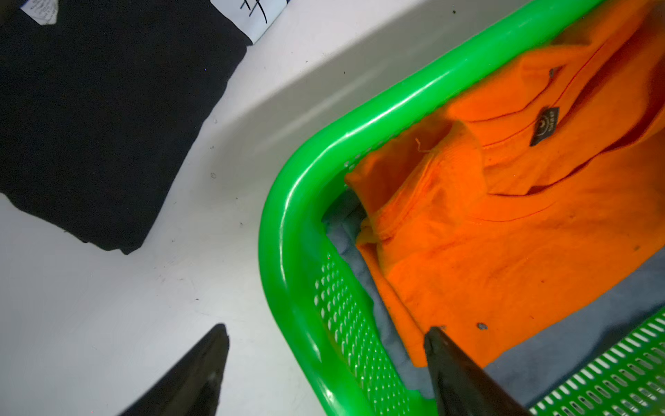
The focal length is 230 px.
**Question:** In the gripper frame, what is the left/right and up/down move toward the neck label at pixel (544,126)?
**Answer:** right by 15.2 cm, then up by 6.0 cm

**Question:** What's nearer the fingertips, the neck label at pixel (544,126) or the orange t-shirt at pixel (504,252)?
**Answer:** the orange t-shirt

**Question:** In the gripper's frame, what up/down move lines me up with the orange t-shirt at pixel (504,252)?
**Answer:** down by 2.9 cm

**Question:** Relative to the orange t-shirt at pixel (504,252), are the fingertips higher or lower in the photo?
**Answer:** lower

